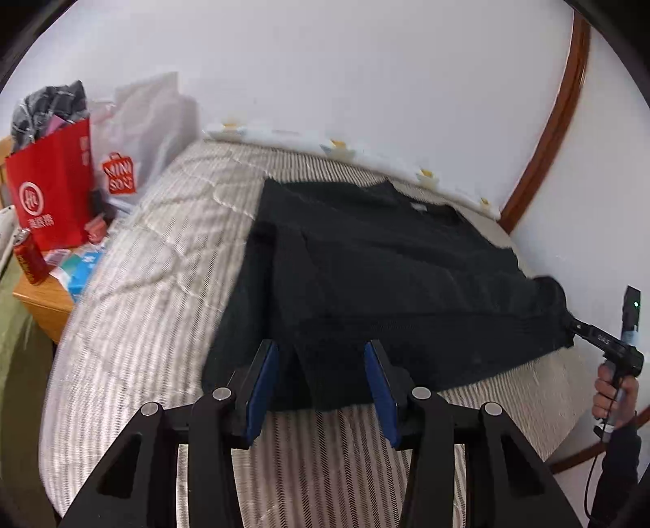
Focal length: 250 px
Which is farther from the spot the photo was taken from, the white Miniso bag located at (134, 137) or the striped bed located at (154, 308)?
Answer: the white Miniso bag
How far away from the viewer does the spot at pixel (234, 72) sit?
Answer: 14.3 in
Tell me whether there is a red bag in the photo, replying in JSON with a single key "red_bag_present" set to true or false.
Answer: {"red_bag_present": true}
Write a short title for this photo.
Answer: Handling a black top on a striped bed
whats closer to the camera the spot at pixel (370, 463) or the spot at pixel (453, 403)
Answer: the spot at pixel (370, 463)
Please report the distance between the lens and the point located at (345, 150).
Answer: 19.0 in
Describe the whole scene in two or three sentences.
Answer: A black long-sleeved top lies spread on a striped, quilted bed surface, with black gripper jaws reaching in from the bottom of the view. On the left, a red bag and a white bag stand near a drink can and other small items. At the right edge, a hand holds another black device close to one end of the top.
